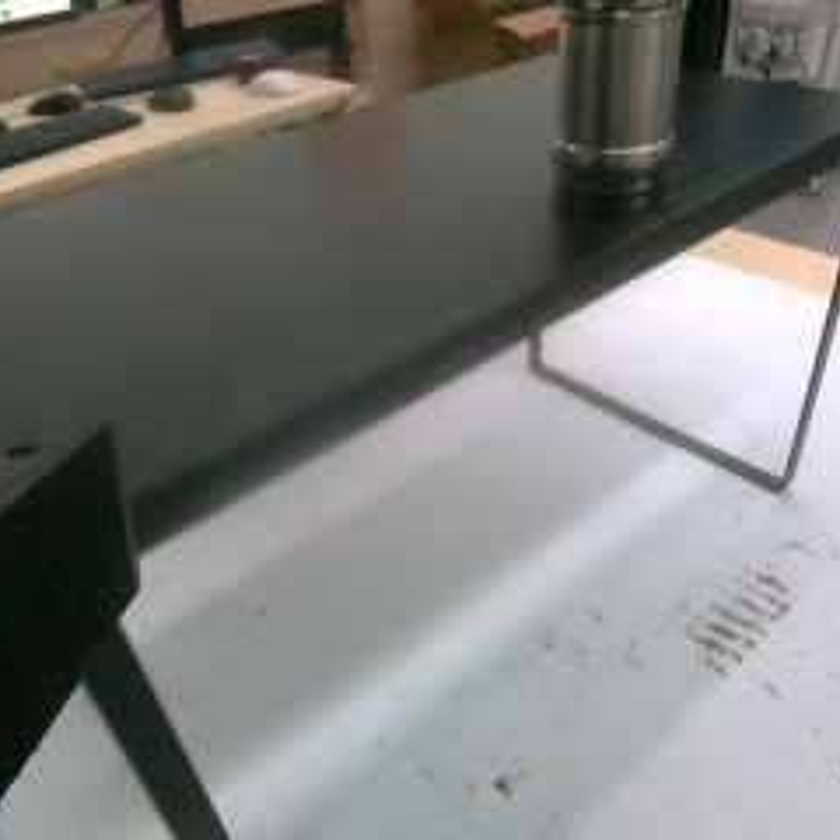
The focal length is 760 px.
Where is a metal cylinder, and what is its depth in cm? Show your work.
Position in the image: (617, 33)
Edge pixels: (557, 93), (672, 99)
Span in pixels = √((672 − 557)² + (99 − 93)²) = 115 px
Real span ≈ 3.8 cm
Distance from the camera = focal length × real span ÷ span in pixels = 760 × 3.8 ÷ 115 = 25.1 cm
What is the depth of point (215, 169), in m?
0.321
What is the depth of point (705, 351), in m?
0.576
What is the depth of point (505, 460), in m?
0.490
